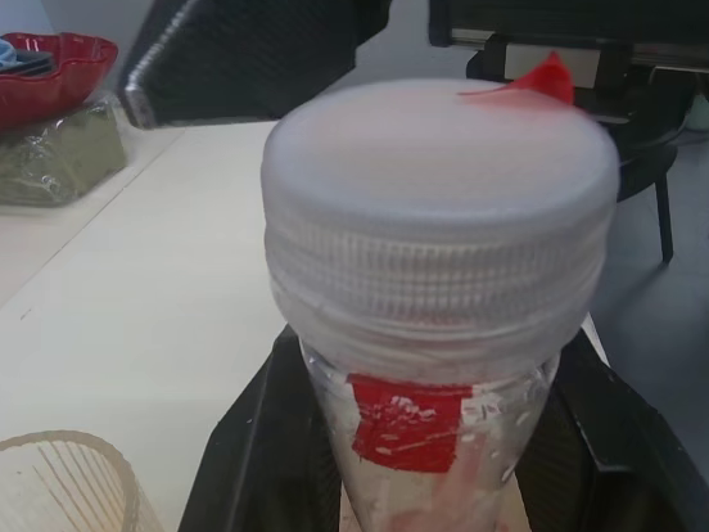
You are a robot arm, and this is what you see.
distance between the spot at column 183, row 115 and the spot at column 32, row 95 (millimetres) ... 453
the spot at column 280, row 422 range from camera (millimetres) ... 60
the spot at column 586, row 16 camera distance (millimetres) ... 85
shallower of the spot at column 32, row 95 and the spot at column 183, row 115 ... spot at column 183, row 115
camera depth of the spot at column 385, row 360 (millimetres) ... 52
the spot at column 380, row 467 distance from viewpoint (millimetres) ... 61
